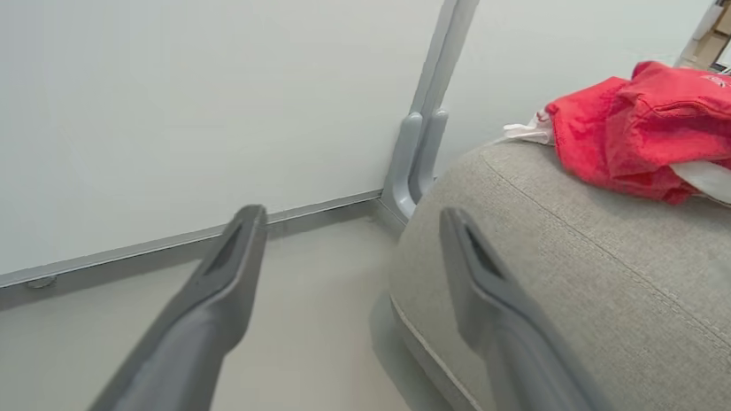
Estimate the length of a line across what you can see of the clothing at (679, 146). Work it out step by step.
Actual size ≈ 11.9 cm
Edge pixels: (668, 203), (695, 69)
Size in the image = √((695 − 668)² + (203 − 69)²) = 137 px
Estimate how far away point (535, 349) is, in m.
0.069
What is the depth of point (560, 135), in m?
0.425
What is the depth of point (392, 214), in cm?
83.3
